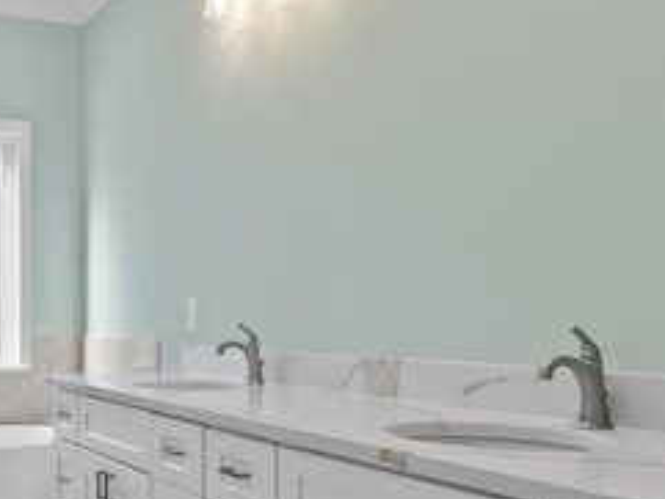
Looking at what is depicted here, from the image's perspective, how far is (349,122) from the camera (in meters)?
2.47

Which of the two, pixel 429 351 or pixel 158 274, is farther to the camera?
pixel 158 274

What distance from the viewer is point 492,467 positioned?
1.18 meters

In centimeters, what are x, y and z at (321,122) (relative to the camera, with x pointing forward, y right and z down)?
(257, -5, -37)

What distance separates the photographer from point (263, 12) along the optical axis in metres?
2.85

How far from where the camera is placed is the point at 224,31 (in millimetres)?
3062

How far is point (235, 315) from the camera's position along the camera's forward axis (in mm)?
2960

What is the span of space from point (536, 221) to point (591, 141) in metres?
0.20

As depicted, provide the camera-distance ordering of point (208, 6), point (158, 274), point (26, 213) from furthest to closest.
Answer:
1. point (26, 213)
2. point (158, 274)
3. point (208, 6)

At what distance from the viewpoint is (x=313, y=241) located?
2.59m

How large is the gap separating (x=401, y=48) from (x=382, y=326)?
72 cm

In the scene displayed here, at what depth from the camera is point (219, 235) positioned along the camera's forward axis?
307cm

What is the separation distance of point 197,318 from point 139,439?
1.05 meters

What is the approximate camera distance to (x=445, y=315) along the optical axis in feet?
7.00

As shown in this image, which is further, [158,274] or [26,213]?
[26,213]

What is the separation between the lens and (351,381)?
2.37 meters

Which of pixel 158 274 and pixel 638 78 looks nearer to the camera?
pixel 638 78

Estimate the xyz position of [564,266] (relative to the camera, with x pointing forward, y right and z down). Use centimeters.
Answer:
(187, 45, 4)

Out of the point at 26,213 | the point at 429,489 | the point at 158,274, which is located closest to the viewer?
the point at 429,489

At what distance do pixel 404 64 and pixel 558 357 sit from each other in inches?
35.1

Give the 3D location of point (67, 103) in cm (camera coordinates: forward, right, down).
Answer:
(435, -140, -78)

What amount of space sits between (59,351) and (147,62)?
5.21 feet

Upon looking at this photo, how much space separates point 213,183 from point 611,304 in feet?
5.51
